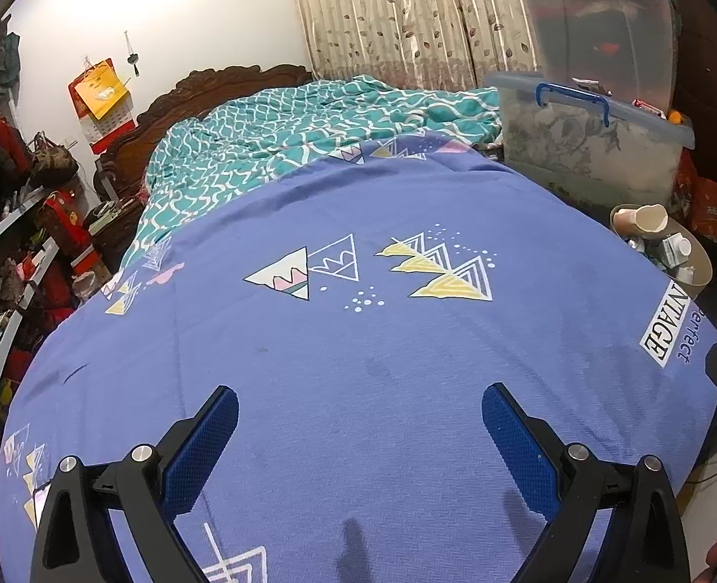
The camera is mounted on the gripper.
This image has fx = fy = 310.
Operator: Any blue bedspread in view?
Robot: yes
Operator: So how far away from us is point (445, 515) in this picture, in centimetres? Number only.
Robot: 14.5
Operator: I need the actual distance from point (404, 435) to point (206, 203), not the on-screen one. (in centimetres) Number only.
Robot: 83.2
